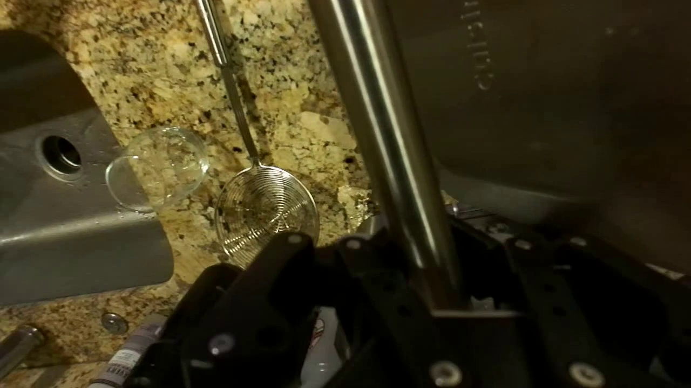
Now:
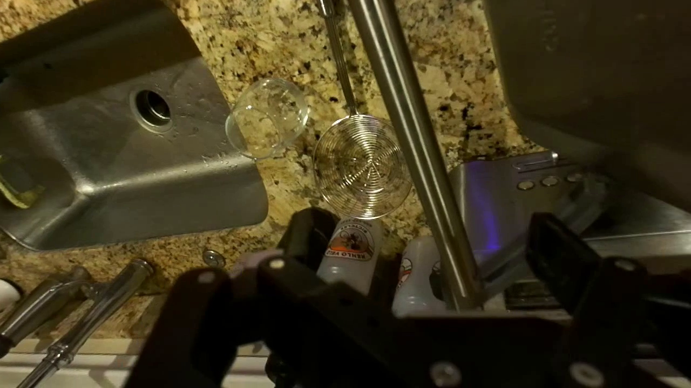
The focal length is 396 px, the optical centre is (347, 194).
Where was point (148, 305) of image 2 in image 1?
[37, 379]
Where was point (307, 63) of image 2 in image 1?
[208, 112]
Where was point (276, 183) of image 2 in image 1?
[181, 237]
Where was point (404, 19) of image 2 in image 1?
[302, 72]
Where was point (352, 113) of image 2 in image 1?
[255, 164]
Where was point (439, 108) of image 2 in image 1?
[345, 160]
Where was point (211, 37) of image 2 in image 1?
[104, 83]
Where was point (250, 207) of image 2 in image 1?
[159, 264]
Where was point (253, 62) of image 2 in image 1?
[151, 109]
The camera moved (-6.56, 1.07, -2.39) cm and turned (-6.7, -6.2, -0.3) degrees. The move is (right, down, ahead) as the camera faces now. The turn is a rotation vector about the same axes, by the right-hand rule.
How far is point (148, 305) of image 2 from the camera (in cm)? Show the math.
Same point in image 1: (37, 379)
Lens distortion: small
With the camera's turn undone = (37, 379) rotated by (6.7, 6.2, 0.3) degrees = (111, 313)
Parallax in x = 111 - 148 = -37 px
Pixels from centre = 111 - 347 = -236 px
Depth = (focal length * move right - pixels from centre * move ahead) / parallax = (396 * (-6.56) - (-236) * (-2.39)) / (-37) = (-2597.76 - 564.04) / (-37) = -3161.8 / (-37) = 85.5 cm
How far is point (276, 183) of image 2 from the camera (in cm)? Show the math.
Same point in image 1: (181, 237)
Lens distortion: small
With the camera's turn undone = (181, 237) rotated by (6.7, 6.2, 0.3) degrees = (230, 189)
Parallax in x = 230 - 276 = -46 px
Pixels from centre = 230 - 347 = -117 px
Depth = (focal length * move right - pixels from centre * move ahead) / parallax = (396 * (-6.56) - (-117) * (-2.39)) / (-46) = (-2597.76 - 279.63) / (-46) = -2877.39 / (-46) = 62.6 cm
